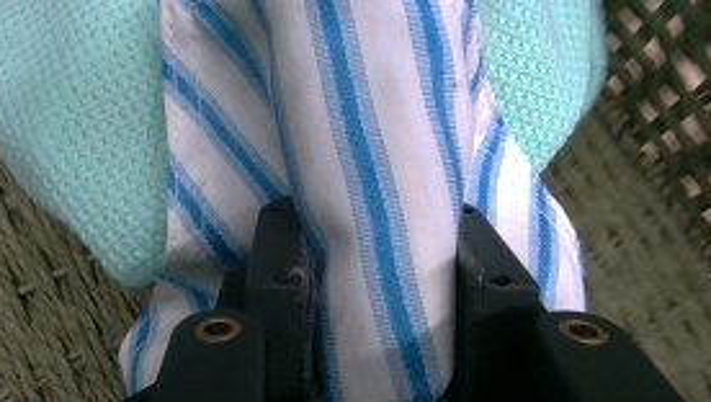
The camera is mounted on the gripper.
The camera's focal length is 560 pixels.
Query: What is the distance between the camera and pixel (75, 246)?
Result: 16.0 centimetres.
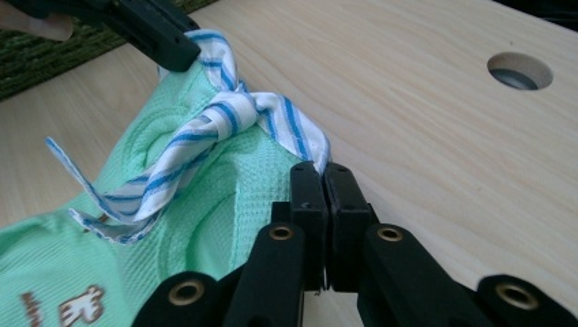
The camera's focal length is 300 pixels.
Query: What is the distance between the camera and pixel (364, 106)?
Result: 24.1 centimetres.
